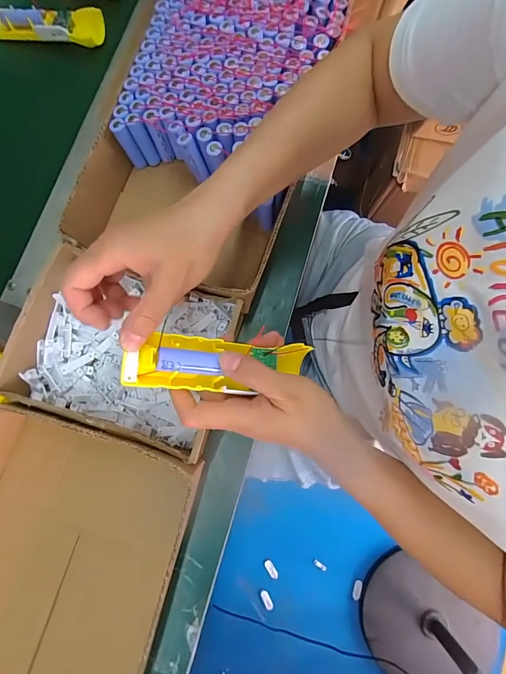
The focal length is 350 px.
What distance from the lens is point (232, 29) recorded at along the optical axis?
1.298 ft

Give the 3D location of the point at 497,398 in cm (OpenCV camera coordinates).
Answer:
(14.4, 3.5, 22.2)

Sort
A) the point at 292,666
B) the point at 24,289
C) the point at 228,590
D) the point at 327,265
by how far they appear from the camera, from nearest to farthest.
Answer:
the point at 24,289 < the point at 327,265 < the point at 228,590 < the point at 292,666

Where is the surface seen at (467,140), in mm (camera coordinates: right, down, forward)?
(154, -144, 260)

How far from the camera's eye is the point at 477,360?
0.23 metres

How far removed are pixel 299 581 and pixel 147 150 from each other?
1174 mm

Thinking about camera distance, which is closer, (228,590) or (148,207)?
(148,207)

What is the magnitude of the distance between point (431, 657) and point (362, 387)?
107.0 centimetres

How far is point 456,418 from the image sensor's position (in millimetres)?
237

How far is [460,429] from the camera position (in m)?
0.23

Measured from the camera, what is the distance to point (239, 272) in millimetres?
458

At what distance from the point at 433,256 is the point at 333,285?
0.32 m

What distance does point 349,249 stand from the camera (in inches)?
23.09

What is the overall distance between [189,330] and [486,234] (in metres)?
0.27

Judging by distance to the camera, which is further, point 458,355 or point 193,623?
point 193,623

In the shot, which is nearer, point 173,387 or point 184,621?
point 173,387

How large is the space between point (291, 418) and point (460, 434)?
0.11m

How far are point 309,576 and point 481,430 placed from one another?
106.3 centimetres

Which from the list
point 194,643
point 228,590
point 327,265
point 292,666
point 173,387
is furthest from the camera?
point 292,666

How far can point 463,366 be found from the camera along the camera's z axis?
240mm

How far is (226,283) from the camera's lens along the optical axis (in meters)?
0.46

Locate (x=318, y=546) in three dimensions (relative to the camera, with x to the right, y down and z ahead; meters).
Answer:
(0.188, 0.619, 1.095)

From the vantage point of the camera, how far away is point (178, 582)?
0.38 metres
